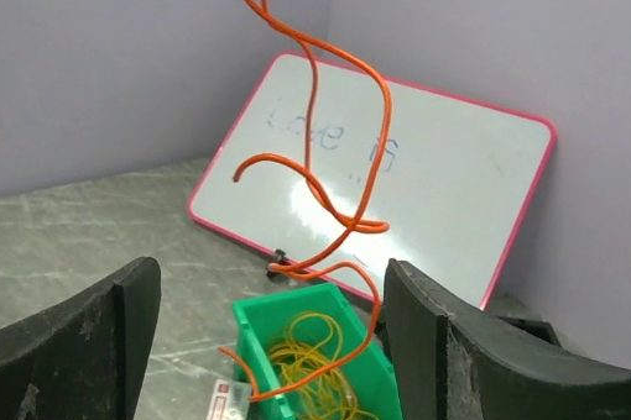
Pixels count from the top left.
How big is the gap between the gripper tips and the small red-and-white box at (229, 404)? About 412 mm straight-line.
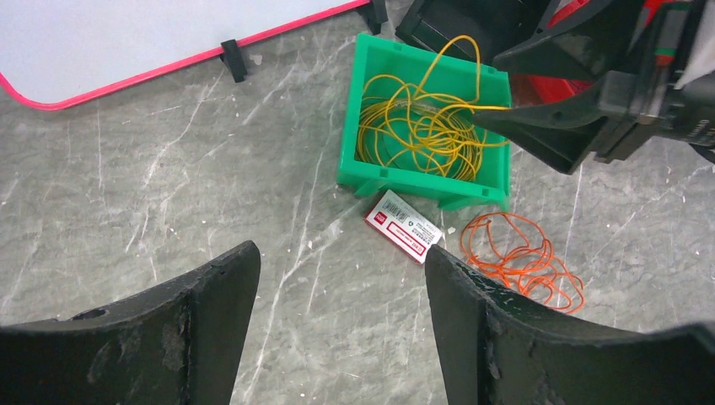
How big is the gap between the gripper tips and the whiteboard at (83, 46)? About 289 mm straight-line.
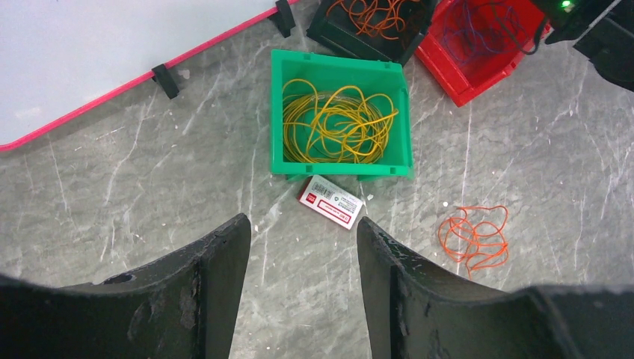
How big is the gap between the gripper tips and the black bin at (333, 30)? About 296 mm straight-line.
